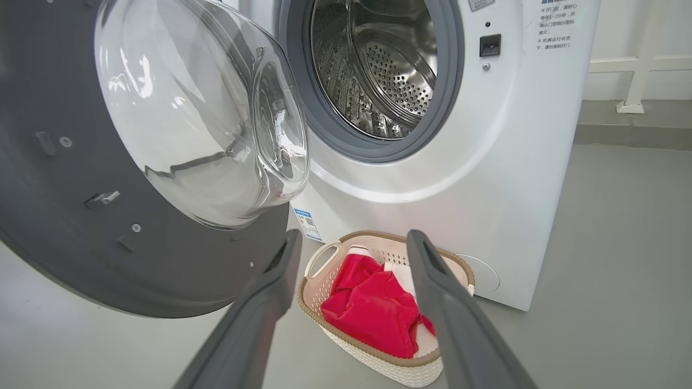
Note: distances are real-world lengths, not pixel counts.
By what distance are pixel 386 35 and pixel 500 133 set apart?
0.485 metres

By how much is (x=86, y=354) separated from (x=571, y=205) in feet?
4.371

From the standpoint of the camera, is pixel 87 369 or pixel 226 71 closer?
pixel 226 71

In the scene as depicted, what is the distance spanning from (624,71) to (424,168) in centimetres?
90.0

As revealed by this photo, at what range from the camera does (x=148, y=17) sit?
0.739 feet

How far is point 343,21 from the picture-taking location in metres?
0.640

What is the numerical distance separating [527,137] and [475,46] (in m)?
0.124

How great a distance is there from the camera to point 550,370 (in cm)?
40.1

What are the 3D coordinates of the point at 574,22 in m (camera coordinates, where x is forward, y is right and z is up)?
(0.233, 0.213, 0.158)

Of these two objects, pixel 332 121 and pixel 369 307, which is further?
pixel 332 121

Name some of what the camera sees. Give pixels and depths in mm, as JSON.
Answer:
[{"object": "white rail", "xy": [637, 65], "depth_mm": 755}, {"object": "clothes", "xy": [372, 307], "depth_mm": 444}]

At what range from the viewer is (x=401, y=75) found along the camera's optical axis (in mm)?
703

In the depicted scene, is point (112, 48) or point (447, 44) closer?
point (112, 48)

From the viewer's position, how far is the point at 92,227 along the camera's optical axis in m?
0.185

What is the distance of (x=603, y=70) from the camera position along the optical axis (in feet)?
2.671

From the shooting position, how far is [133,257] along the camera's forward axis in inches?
8.36

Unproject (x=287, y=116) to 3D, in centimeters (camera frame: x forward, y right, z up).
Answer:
(37.0, -7.9, 10.6)

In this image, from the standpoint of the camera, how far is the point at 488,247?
0.431 metres
